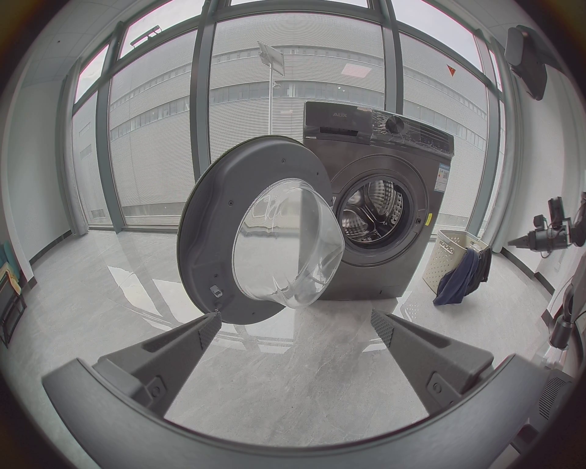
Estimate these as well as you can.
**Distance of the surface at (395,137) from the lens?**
Somewhere near 39.8 cm.

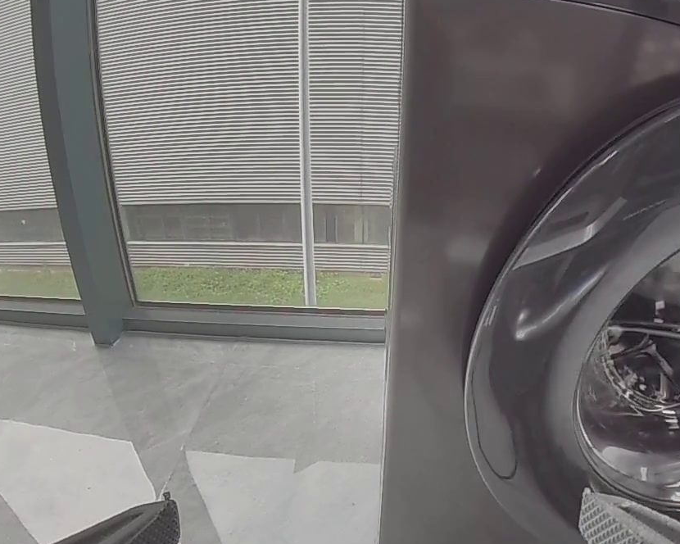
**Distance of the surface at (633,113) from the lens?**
Somewhere near 22.7 cm.

